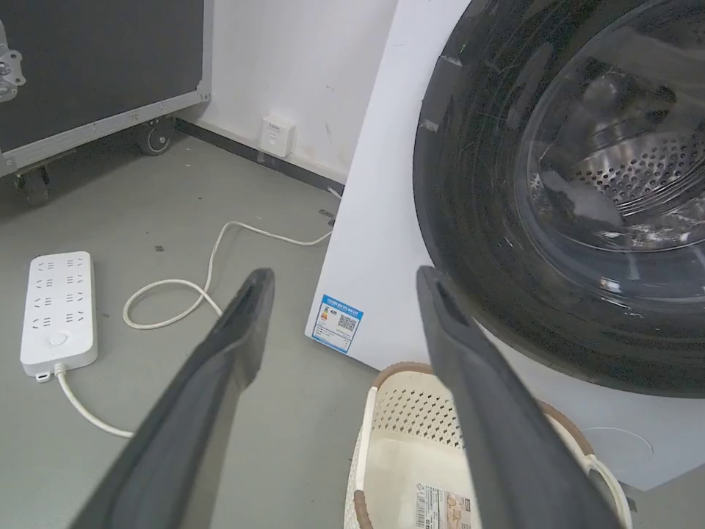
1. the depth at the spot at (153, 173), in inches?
38.3 in
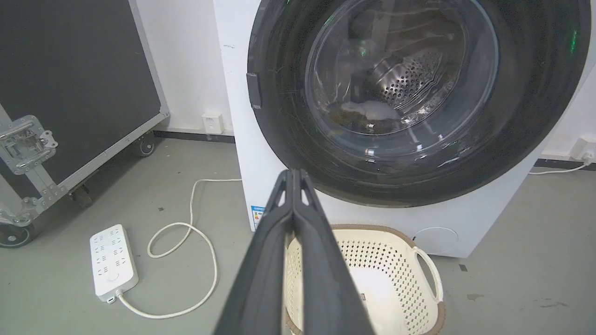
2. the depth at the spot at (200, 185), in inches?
36.8 in
